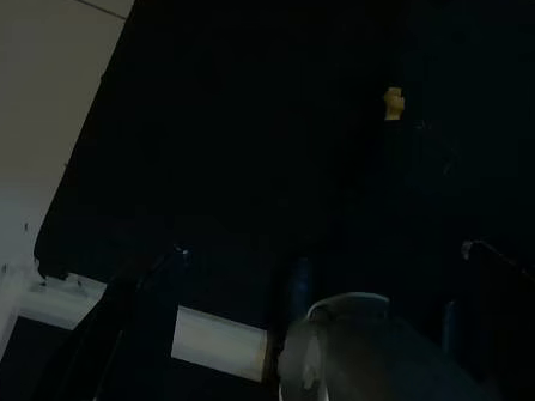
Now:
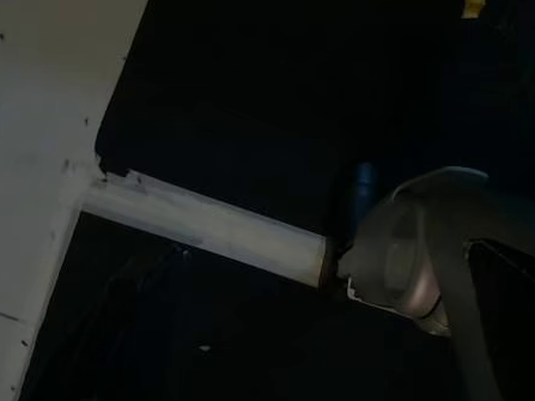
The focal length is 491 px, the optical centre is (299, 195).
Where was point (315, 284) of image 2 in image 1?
[258, 378]
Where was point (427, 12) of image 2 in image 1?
[353, 116]
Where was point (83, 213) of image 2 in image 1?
[20, 318]
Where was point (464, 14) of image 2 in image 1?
[387, 117]
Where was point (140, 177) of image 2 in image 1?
[80, 280]
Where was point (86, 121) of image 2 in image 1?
[26, 226]
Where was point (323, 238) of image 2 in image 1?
[265, 332]
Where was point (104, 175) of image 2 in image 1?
[43, 279]
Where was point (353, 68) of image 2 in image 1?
[287, 168]
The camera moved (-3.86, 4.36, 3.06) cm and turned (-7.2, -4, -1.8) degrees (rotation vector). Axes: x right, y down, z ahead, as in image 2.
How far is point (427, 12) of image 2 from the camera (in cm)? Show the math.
In image 1: (353, 116)
Lens distortion: small
Corrected for the turn = (353, 116) rotated by (7.2, 4, 1.8) degrees = (394, 52)
Parallax in y = 52 - 12 = 40 px
Pixels from centre = 52 - 195 = -143 px
Depth = (focal length * move down - pixels from centre * move ahead) / parallax = (491 * 4.36 - (-143) * 3.06) / 40 = (2140.76 - (-437.58)) / 40 = 2578.34 / 40 = 64.5 cm
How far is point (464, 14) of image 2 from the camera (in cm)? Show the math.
In image 1: (387, 117)
Lens distortion: small
Corrected for the turn = (387, 117) rotated by (7.2, 4, 1.8) degrees = (430, 54)
Parallax in y = 54 - 14 = 40 px
Pixels from centre = 54 - 195 = -141 px
Depth = (focal length * move down - pixels from centre * move ahead) / parallax = (491 * 4.36 - (-141) * 3.06) / 40 = (2140.76 - (-431.46)) / 40 = 2572.22 / 40 = 64.3 cm
